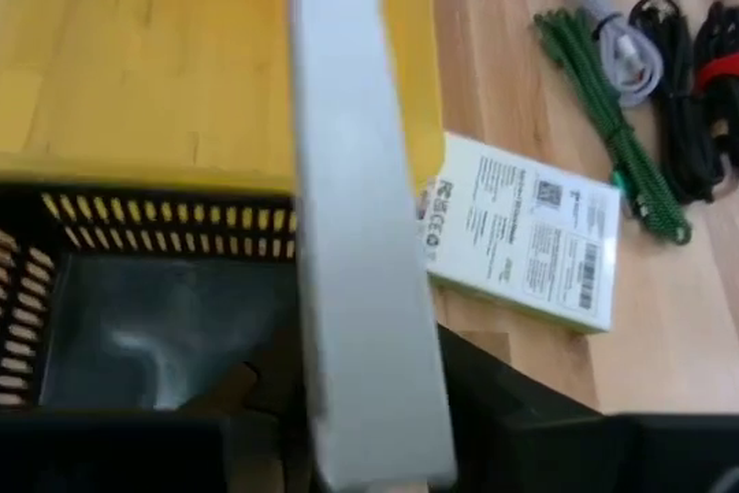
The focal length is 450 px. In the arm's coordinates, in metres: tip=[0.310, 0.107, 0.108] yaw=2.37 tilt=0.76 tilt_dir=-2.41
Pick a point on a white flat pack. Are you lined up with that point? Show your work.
White flat pack: pixel (357, 274)
Spot straight below the gripper: (361, 328)
Gap right in the picture ≈ -0.007 m
Gap up in the picture ≈ -0.003 m
Picture right, in the arm's axes = (cos(yaw), sin(yaw)) = (cos(2.37), sin(2.37)) = (-0.717, 0.697)
Picture up, in the arm's axes = (-sin(yaw), cos(yaw)) = (-0.697, -0.717)
Move = gap right × picture right + gap up × picture up = -0.007 × (-0.717, 0.697) + (-0.003) × (-0.697, -0.717) = (0.007, -0.003) m
Target = tip + move = (0.310, 0.107) + (0.007, -0.003) = (0.317, 0.104) m
Distance to move = √(0.007² + (-0.003)²) = 0.008 m
Lined up (within 0.02 m)? 0.008 < 0.02, so yes
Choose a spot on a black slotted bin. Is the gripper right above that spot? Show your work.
Black slotted bin: pixel (126, 315)
Spot straight below the gripper: (361, 328)
Gap right in the picture ≈ -0.097 m
Gap up in the picture ≈ 0.031 m
Picture right, in the arm's axes = (cos(yaw), sin(yaw)) = (cos(2.37), sin(2.37)) = (-0.717, 0.697)
Picture up, in the arm's axes = (-sin(yaw), cos(yaw)) = (-0.697, -0.717)
Move = gap right × picture right + gap up × picture up = -0.097 × (-0.717, 0.697) + 0.031 × (-0.697, -0.717) = (0.048, -0.090) m
Target = tip + move = (0.310, 0.107) + (0.048, -0.090) = (0.358, 0.017) m
Distance to move = √(0.048² + (-0.090)²) = 0.102 m
Lined up (within 0.02 m)? 0.102 ≥ 0.02, so no
